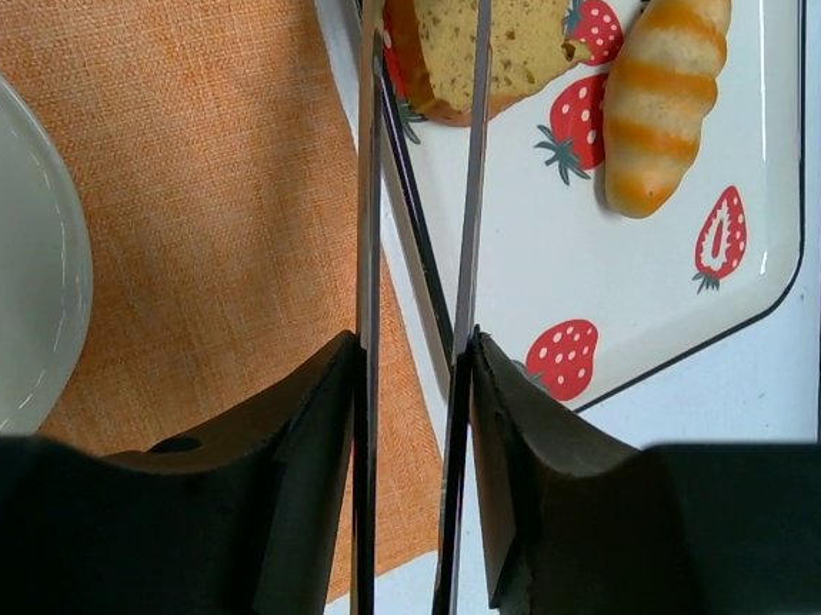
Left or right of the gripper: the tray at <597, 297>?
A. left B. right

B

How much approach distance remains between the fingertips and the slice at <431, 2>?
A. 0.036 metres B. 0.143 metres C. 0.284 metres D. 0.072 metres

B

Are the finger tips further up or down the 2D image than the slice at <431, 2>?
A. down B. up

A

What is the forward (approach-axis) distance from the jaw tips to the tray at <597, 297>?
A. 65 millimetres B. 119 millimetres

B

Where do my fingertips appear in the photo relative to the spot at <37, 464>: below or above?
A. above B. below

A

